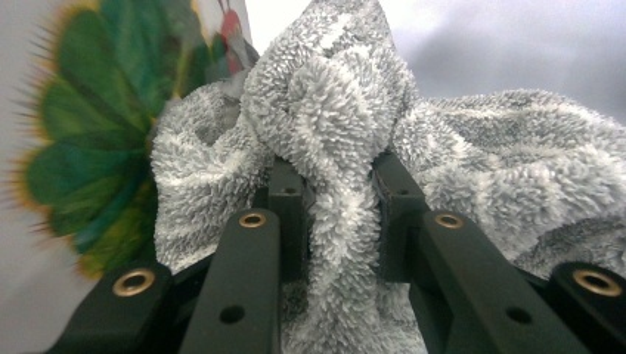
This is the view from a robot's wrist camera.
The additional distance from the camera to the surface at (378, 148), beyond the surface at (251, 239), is 29 millimetres.
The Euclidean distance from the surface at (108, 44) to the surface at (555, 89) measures 265 millimetres.
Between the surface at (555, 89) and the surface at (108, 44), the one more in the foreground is the surface at (108, 44).
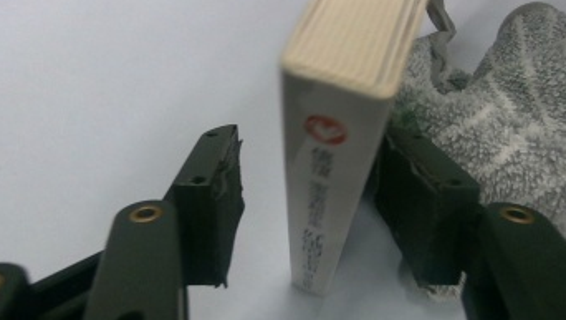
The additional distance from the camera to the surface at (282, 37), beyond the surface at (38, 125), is 31 millimetres.
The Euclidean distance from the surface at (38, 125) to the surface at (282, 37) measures 156 millimetres.
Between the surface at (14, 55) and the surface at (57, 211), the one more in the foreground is the surface at (57, 211).
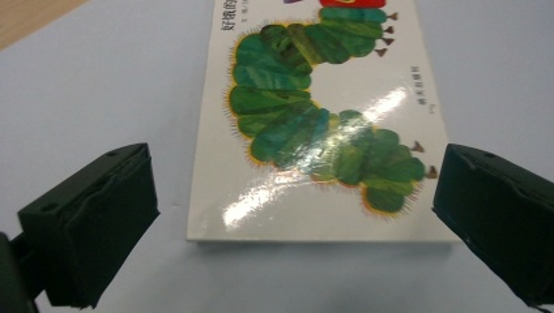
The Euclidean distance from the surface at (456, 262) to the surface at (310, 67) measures 127 millimetres.
